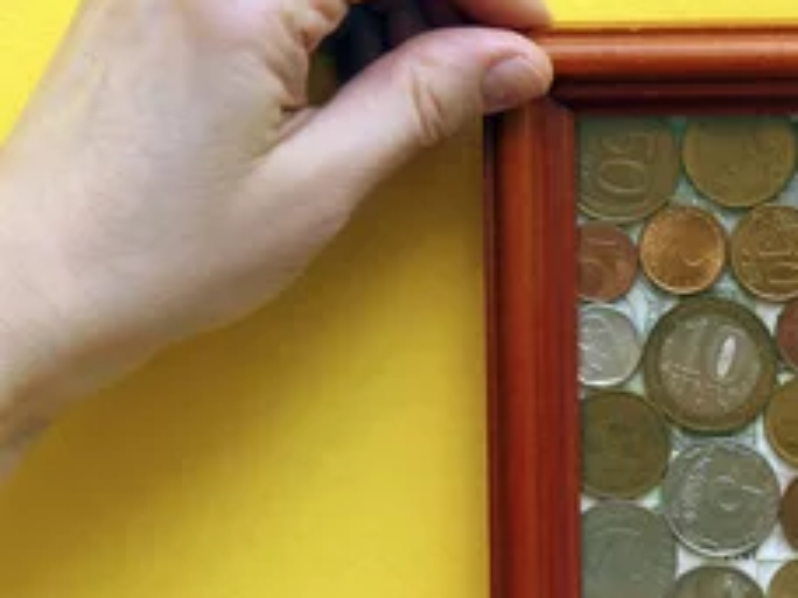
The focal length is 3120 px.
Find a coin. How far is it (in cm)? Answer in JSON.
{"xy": [708, 365], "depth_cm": 62.0}
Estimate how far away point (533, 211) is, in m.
0.613
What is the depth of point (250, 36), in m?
0.592
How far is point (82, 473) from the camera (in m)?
0.645
